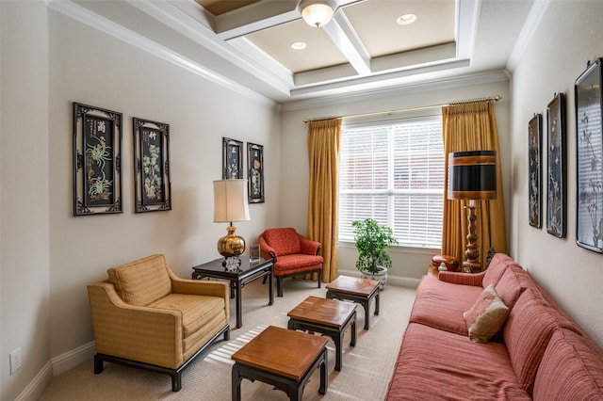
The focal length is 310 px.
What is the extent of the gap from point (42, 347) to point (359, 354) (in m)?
2.44

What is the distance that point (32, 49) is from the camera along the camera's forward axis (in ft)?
6.97

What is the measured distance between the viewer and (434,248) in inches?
172

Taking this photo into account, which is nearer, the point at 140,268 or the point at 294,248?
the point at 140,268

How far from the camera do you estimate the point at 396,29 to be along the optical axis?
3.28 meters

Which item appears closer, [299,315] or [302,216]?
[299,315]

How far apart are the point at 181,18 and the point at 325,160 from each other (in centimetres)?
282

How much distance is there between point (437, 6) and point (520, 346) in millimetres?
2863

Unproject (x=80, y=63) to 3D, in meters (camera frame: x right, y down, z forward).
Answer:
(-1.81, -1.12, 2.53)

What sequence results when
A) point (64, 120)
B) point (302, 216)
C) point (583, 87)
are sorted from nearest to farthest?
point (583, 87) < point (64, 120) < point (302, 216)

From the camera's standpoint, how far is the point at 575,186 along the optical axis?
5.67 ft

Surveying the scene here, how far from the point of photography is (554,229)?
2043 millimetres

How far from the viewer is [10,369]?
1895 millimetres

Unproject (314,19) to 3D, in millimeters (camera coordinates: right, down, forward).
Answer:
(103, -1471, 2504)

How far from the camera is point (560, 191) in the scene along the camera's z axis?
76.1 inches

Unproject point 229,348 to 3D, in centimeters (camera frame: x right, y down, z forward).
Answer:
(-65, 134, 278)

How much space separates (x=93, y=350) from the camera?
2.64 metres

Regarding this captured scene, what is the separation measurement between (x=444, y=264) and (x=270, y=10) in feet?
10.8

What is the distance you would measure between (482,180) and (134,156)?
11.7 ft

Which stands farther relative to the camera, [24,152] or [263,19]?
[263,19]

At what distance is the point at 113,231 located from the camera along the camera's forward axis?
279 centimetres

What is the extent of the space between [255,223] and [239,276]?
170 cm

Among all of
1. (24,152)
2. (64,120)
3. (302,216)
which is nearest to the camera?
(24,152)
